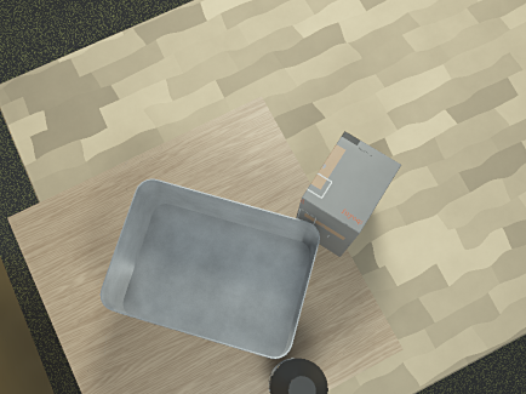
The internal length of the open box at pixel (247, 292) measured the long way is 24 centimetres.
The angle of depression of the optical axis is 76°.
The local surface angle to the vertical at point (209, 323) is 90°.
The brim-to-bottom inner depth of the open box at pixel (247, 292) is 13 centimetres.
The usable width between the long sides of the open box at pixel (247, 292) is 17 centimetres.
